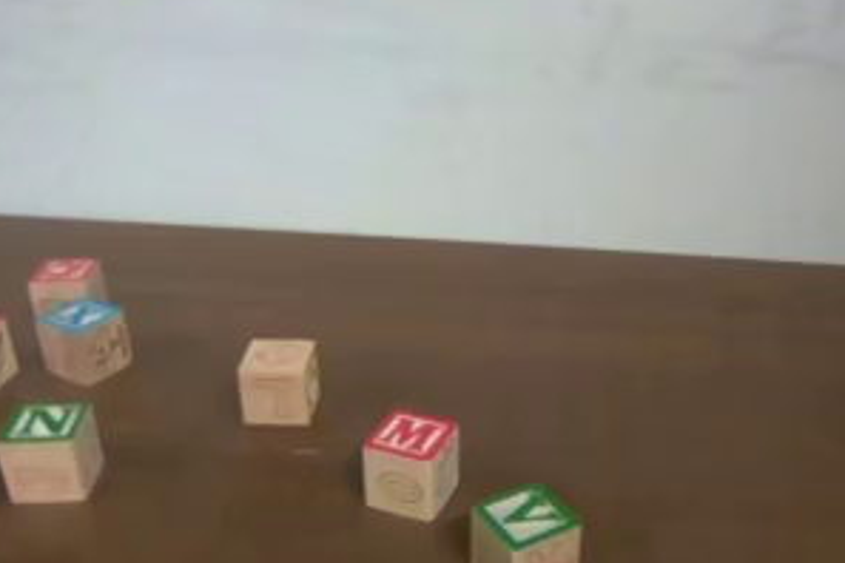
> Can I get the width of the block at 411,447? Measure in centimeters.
About 3.7 centimeters.
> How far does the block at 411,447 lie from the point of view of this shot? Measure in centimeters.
About 37.3 centimeters.
